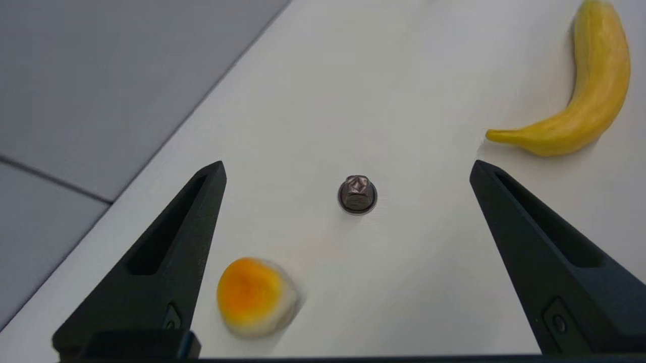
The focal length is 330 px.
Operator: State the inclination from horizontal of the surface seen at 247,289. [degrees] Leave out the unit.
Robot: 6
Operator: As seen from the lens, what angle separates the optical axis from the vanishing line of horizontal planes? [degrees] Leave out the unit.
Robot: 67
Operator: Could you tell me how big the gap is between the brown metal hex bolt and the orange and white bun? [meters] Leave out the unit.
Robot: 0.078
